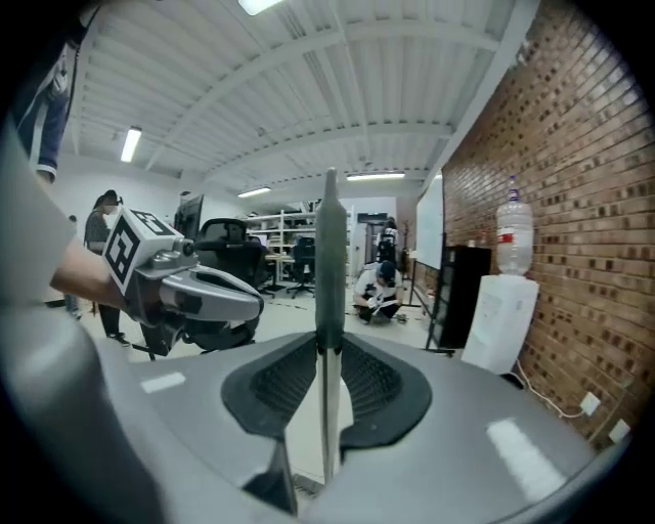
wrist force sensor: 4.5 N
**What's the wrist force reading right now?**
4.5 N

**Distance from the spot at pixel x=366, y=300 to the point at x=330, y=257?**
1.86 meters

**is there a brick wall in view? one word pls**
Yes

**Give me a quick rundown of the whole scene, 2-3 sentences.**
Fisheye view of an indoor workspace with a white beamed ceiling, strip lights and bricks along the right side. A gripper is in the foreground, and another handheld device with a black-and-white marker cube is on the left. Further back there are people, office chairs and shelving, with a white water dispenser on the right.

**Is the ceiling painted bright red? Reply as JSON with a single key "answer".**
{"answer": "no"}

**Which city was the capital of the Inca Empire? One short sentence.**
The capital of the Inca Empire was Cusco.

**For this image, determine the depth of the point at x=330, y=257.**
0.10 meters

**is the spot at pixel x=204, y=170 behind the spot at pixel x=330, y=313 depth-wise
Write 1 for yes and 0 for no.**
1

